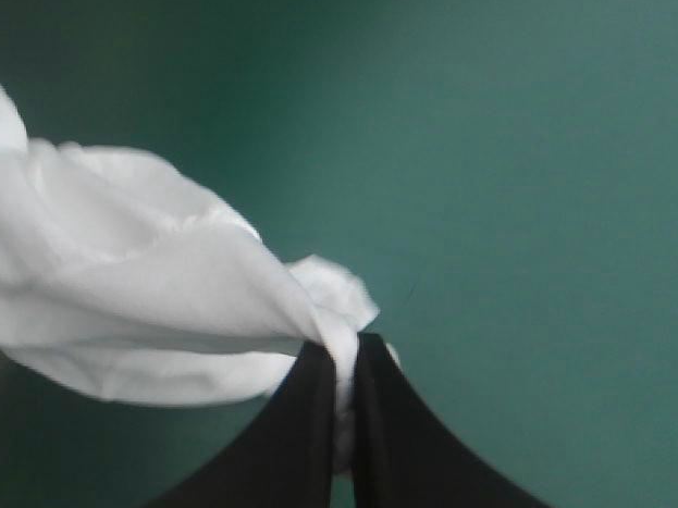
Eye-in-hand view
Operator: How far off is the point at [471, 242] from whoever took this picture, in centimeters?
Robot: About 38.9cm.
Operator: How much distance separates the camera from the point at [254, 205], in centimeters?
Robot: Close to 38.8cm.
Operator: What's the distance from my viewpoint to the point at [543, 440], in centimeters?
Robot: Close to 36.7cm.
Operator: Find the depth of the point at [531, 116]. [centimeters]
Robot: 40.6cm.
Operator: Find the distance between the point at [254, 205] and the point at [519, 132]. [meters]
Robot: Around 0.206m.
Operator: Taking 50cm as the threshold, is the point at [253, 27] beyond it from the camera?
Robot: Nope.
